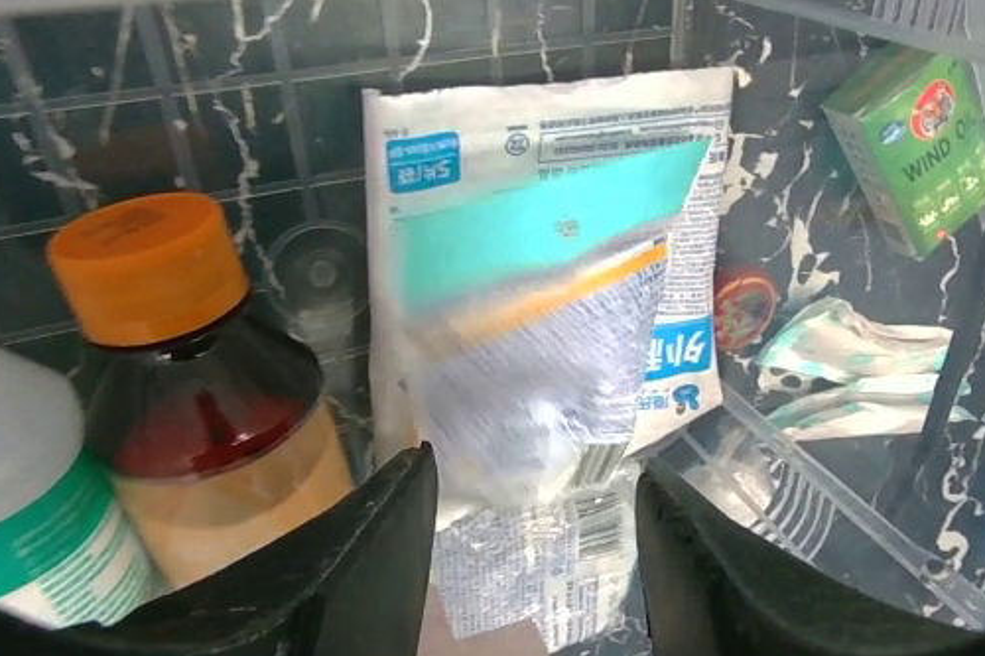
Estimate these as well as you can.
Q: If the wrist camera were aimed at the teal-and-white sachet near <556, 284>, which way should it pan to aim at the orange-capped brown bottle near <192, 383>, left or right?
A: Left
Q: When laying out callouts, which side of the white bottle near <2, 523>, right or left, is farther from the gripper?
A: Left
Q: Does a rightward nudge carry the orange-capped brown bottle near <192, 383> away from the centre or toward the centre of the image?
A: Toward the centre
Q: From the camera, which is not to the right of the other, the teal-and-white sachet near <556, 284> or the white bottle near <2, 523>?
A: The white bottle
Q: In top-left-origin pixel coordinates, is the y of the teal-and-white sachet near <556, 284> minus the y of the orange-capped brown bottle near <192, 383> positive or negative?
A: Negative
